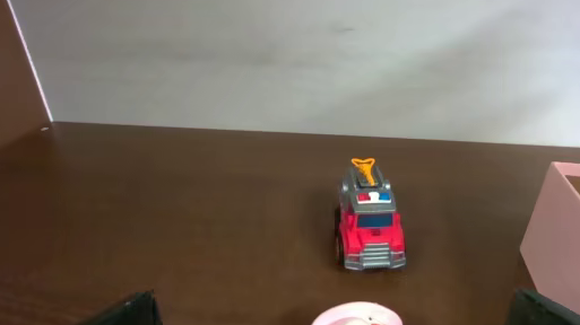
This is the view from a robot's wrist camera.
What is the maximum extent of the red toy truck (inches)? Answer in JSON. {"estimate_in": 4.4}
